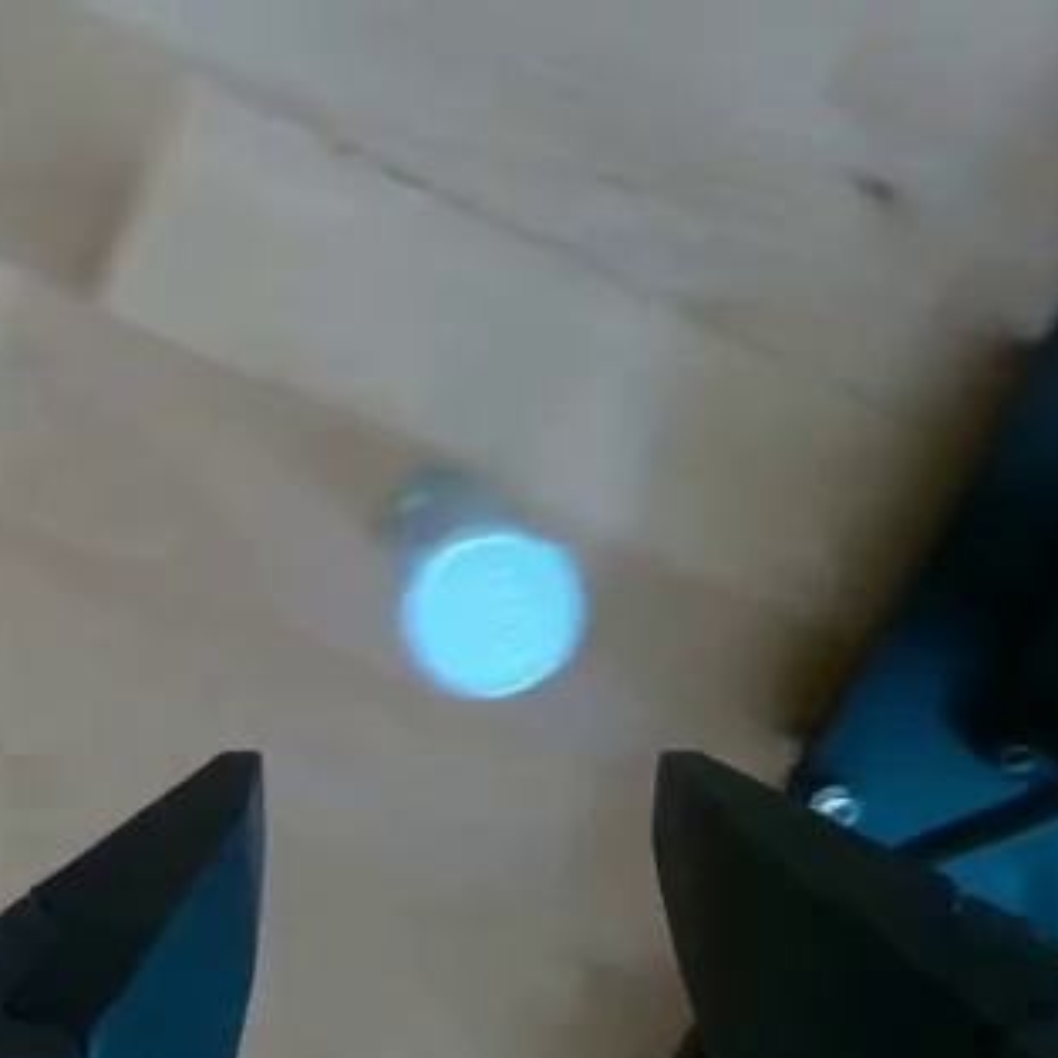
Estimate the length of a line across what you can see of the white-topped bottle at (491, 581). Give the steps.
Physical span ≈ 2.7 cm
Edges: (397, 590), (581, 574)
Span in the image = √((581 − 397)² + (590 − 574)²) = 185 px
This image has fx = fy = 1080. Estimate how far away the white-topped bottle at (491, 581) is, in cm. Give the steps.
Distance = focal length × physical span ÷ span in the image = 1080 × 2.7 ÷ 185 = 15.8 cm
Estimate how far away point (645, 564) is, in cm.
22.6
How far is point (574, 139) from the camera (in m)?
0.201
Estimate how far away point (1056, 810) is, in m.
0.188
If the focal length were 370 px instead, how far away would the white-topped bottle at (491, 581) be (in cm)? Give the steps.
Distance = focal length × physical span ÷ span in the image = 370 × 2.7 ÷ 185 = 5.4 cm
